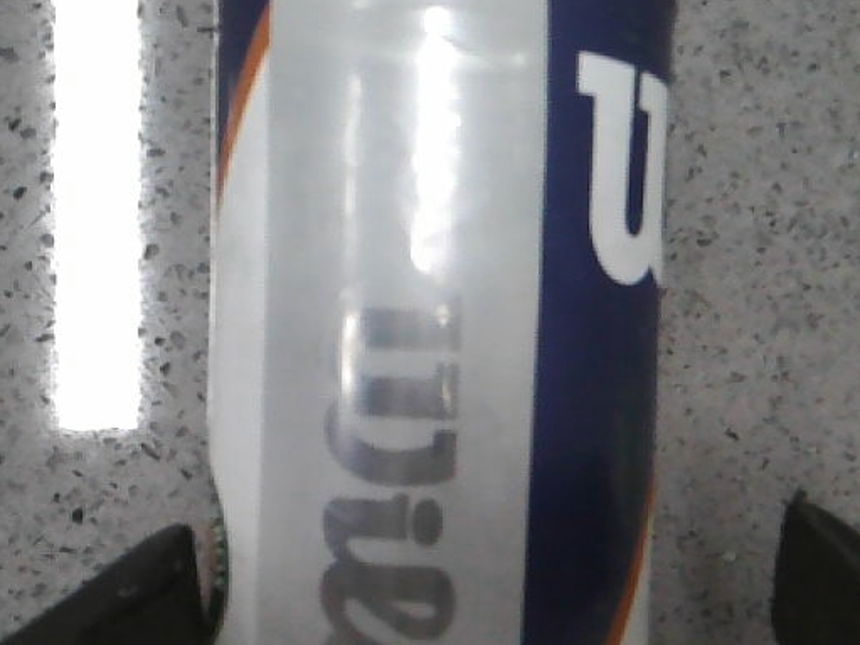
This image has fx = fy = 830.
- For alignment with the can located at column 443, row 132, how should the TCP move across and up or down in its own frame?
- left 0.2 inches / up 2.4 inches
